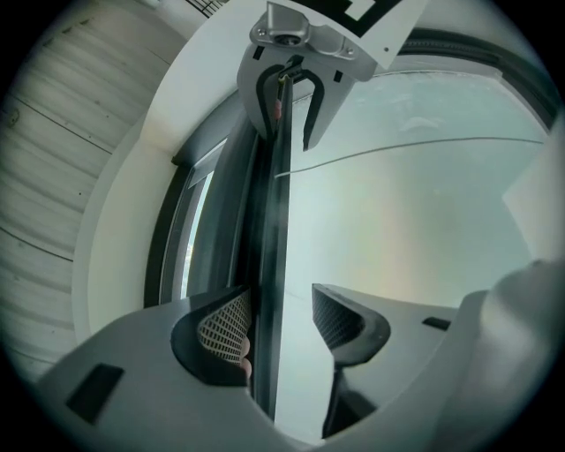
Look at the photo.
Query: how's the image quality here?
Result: It's a bit soft and hazy, with strong fisheye distortion and black corners.
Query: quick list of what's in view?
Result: grey gripper fingers, dark strips, pale smooth surface, ridged panelling, black-and-white marker piece
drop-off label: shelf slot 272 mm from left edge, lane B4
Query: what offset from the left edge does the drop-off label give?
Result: 272 mm
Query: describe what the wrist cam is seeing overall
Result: Fisheye view past two grey gripper fingers with dark textured pads at the bottom. A similar grey gripper-like part is at the top, with long dark strips running down the middle. There's a smooth pale surface on the right and ridged, light-coloured panelling on the left.
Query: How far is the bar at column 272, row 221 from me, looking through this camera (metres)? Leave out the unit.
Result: 0.105
